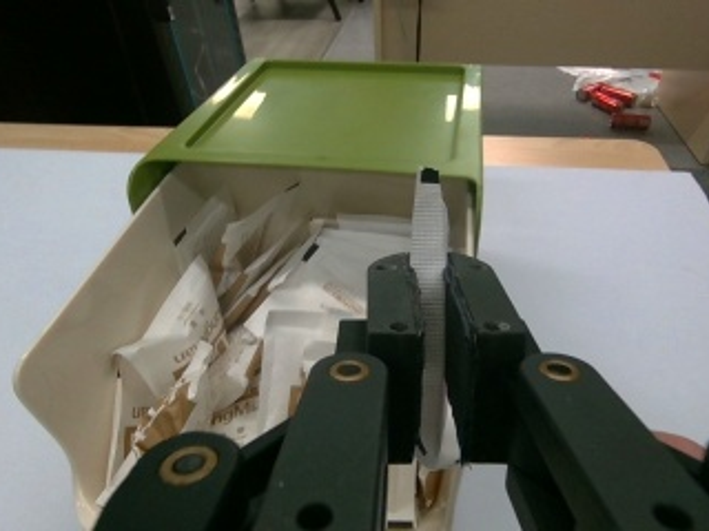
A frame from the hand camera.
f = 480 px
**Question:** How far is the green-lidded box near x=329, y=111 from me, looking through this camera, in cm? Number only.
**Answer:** 23.6

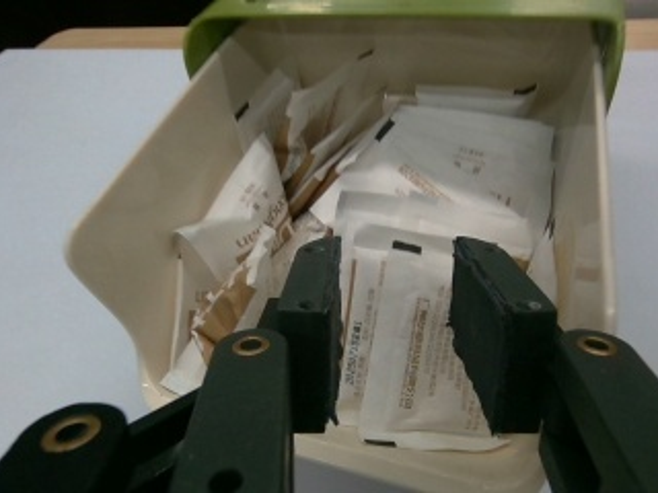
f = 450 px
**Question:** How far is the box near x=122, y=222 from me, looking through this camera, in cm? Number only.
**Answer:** 14.1

